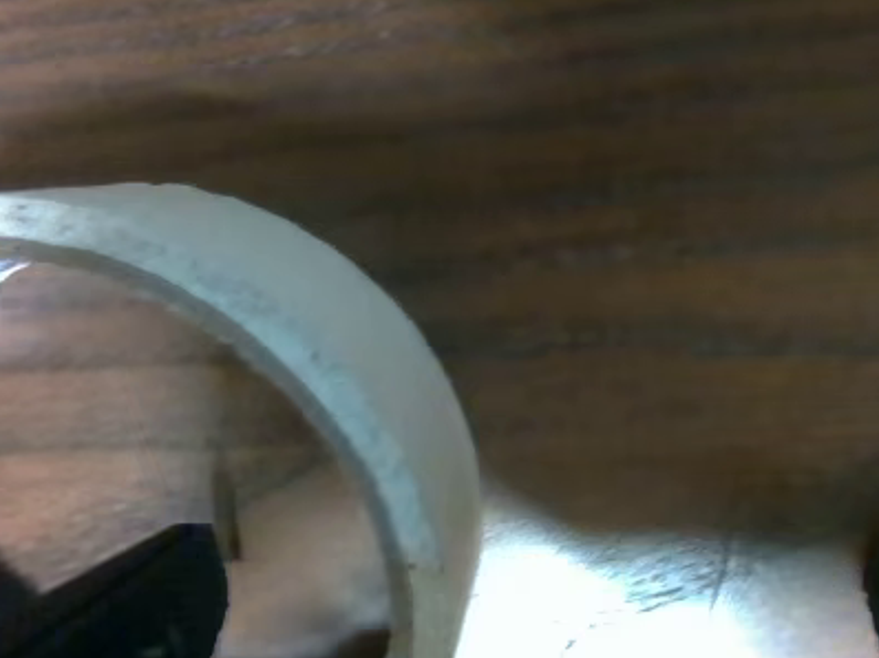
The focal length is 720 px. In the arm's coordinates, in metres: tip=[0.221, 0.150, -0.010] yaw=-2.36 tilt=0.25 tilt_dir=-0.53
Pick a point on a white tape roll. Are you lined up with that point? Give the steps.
White tape roll: at (268, 288)
Where the gripper would land: (545, 556)
Error right in the image ≈ -0.026 m
Error up in the image ≈ 0.041 m
Image right, in the arm's axes = (cos(yaw), sin(yaw)) = (cos(-2.36), sin(-2.36)) = (-0.710, -0.704)
Image up, in the arm's axes = (-sin(yaw), cos(yaw)) = (0.704, -0.710)
Move = error right * image right + error up * image up = -0.026 * (-0.710, -0.704) + 0.041 * (0.704, -0.710) = (0.047, -0.011) m
New position = tip + move = (0.221, 0.150) + (0.047, -0.011) = (0.268, 0.139) m
Distance to move = sqrt(0.047^2 + (-0.011)^2) = 0.048 m
Lined up (within 0.02 m)? 0.048 >= 0.02, so no
